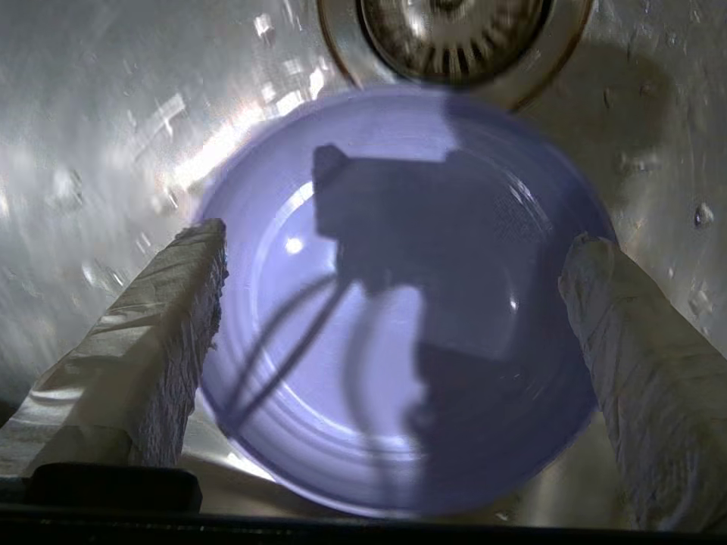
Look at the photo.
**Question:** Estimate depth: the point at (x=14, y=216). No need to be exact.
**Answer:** approximately 25 cm

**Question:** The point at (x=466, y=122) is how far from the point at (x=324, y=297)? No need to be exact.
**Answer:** approximately 11 cm

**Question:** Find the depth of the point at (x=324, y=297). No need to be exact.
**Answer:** approximately 24 cm

